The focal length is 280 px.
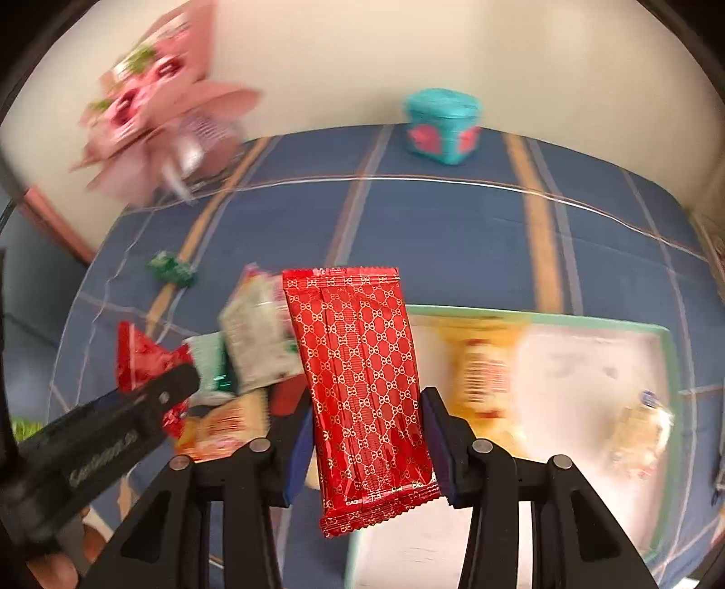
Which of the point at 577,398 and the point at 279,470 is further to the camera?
the point at 577,398

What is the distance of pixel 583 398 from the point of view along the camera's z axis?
0.177 meters

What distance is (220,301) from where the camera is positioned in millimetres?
273

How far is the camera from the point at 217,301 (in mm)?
274

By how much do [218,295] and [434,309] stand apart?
0.227 metres

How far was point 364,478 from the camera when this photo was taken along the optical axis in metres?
0.099

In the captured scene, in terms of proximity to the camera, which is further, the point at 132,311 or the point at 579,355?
the point at 132,311

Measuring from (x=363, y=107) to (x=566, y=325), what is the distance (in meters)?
0.426

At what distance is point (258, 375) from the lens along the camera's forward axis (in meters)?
0.206

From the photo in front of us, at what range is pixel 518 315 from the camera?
0.188 m

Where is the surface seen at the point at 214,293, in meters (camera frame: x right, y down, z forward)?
(-0.172, -0.029, 0.279)

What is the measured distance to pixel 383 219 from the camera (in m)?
0.281

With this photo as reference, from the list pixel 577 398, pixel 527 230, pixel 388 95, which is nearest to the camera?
pixel 577 398

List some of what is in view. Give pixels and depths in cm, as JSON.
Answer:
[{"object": "tray", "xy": [543, 317], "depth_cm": 19.1}]

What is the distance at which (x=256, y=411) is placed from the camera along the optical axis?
200mm

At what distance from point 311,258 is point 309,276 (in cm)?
15.1

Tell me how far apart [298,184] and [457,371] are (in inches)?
11.97

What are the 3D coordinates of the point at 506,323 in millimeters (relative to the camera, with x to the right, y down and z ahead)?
(96, 3, 176)
